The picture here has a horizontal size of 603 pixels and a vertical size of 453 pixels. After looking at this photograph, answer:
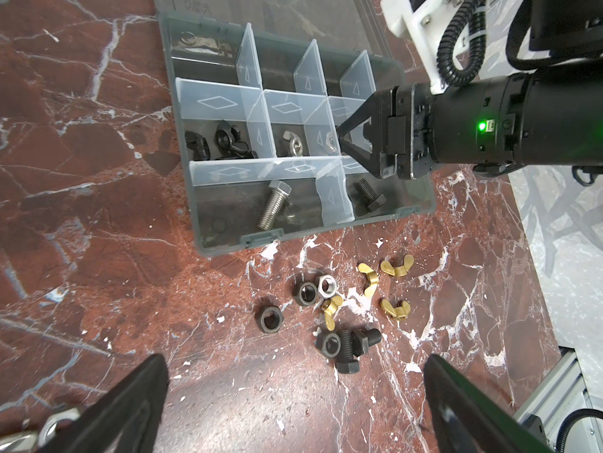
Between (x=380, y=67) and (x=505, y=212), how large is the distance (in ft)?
1.265

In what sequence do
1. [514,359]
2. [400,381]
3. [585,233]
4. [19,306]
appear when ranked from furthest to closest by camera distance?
[585,233]
[514,359]
[400,381]
[19,306]

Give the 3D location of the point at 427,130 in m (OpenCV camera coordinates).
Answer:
(0.100, -0.071, 0.201)

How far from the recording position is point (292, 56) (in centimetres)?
29.0

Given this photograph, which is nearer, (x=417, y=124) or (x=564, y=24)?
(x=564, y=24)

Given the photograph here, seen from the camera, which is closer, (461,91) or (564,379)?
(461,91)

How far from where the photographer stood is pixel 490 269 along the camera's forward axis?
0.455 m

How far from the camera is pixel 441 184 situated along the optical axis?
16.93 inches

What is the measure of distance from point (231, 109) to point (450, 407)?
0.856ft

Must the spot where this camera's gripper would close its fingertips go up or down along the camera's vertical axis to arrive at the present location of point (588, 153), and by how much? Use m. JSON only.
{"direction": "up", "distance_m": 0.089}

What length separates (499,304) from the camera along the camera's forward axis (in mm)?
450

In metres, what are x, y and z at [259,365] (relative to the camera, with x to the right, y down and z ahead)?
(-0.041, 0.127, 0.248)

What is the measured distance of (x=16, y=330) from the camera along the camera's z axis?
17.6 cm

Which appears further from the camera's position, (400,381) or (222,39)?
(400,381)

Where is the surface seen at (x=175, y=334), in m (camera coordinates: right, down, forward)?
(-0.110, 0.087, 0.219)

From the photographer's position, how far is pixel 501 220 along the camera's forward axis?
50.0cm

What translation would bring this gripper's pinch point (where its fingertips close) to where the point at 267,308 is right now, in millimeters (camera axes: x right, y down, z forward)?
(-31, 23, 152)

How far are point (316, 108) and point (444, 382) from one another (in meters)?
0.262

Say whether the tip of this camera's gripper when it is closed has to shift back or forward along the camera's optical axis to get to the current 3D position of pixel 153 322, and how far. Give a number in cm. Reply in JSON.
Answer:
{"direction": "forward", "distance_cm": 12.0}

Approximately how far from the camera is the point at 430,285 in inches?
14.88

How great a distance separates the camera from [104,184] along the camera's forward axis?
21.3 centimetres

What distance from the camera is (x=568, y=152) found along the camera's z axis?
15.0 cm

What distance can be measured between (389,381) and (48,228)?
37.3 centimetres

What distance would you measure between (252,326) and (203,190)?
0.134m

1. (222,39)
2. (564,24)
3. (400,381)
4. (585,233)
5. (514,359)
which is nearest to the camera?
(564,24)

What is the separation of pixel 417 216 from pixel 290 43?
11.01 inches

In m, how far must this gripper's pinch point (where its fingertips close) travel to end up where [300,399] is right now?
0.203
